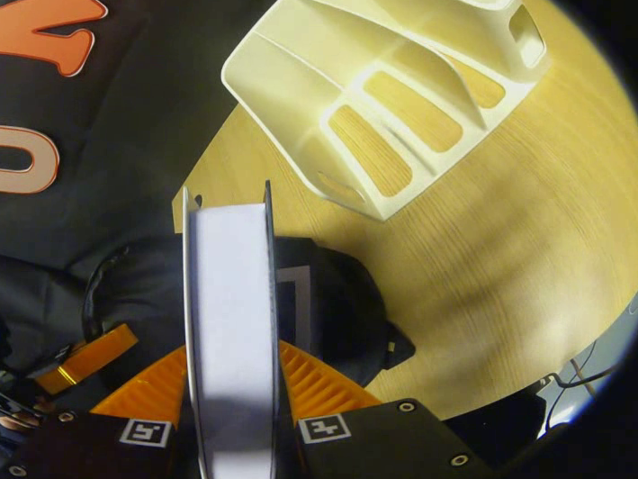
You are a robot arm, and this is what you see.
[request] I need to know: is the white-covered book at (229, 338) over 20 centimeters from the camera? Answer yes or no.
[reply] no
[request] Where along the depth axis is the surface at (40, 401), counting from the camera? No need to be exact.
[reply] 12 centimeters
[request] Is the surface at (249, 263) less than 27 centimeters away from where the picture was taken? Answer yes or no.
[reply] yes
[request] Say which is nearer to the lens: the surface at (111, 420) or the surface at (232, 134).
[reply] the surface at (111, 420)
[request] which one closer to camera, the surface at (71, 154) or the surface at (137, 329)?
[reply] the surface at (137, 329)
